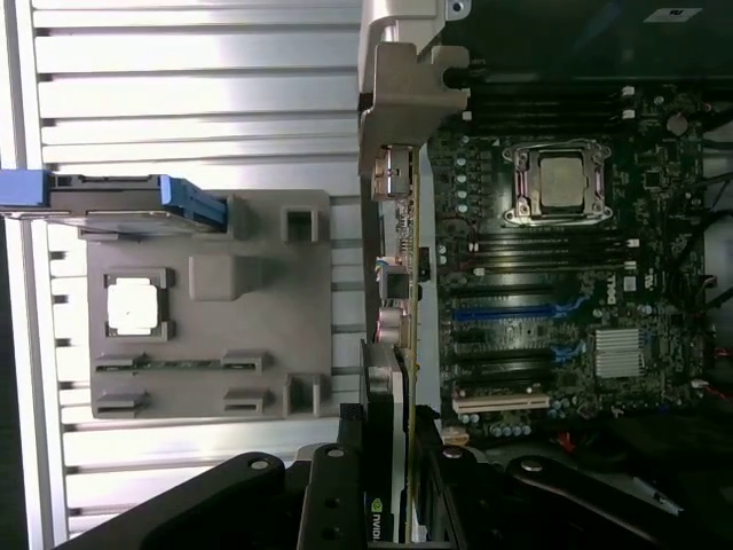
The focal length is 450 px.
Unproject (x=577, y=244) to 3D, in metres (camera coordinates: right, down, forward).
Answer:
(0.195, -0.033, 0.412)

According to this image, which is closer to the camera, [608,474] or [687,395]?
[608,474]

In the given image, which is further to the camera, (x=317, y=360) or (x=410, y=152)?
(x=317, y=360)

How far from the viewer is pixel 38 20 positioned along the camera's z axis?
1.327 ft

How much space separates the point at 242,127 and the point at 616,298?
0.382m

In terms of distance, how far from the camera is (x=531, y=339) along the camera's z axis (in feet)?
1.364

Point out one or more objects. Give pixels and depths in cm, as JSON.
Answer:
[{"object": "card", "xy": [384, 424], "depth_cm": 13.3}, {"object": "motherboard", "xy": [550, 287], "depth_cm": 41.2}]

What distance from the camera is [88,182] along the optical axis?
0.258m

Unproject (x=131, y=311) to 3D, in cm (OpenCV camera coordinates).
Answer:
(-20.5, 2.7, 39.1)

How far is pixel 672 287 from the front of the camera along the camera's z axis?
41.8cm

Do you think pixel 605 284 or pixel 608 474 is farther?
pixel 605 284

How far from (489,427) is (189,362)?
280 mm

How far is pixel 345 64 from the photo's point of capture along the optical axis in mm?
414

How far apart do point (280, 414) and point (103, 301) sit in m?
0.188

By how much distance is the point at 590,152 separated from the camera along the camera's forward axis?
15.97 inches

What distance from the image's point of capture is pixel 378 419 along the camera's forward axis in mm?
133

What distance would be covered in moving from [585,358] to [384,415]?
1.150ft

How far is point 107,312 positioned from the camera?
15.80 inches
